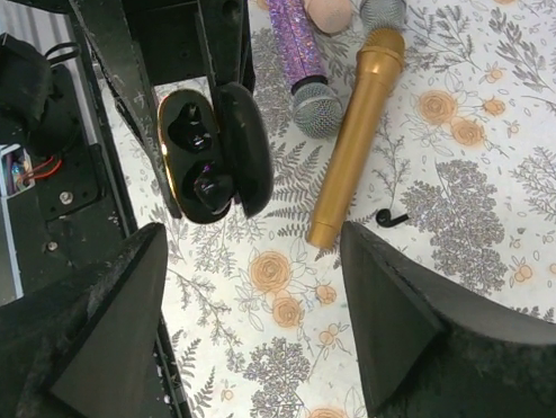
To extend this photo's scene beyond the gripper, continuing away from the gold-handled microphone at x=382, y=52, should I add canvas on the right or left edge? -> left
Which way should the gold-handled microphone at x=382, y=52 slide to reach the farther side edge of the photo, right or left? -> left
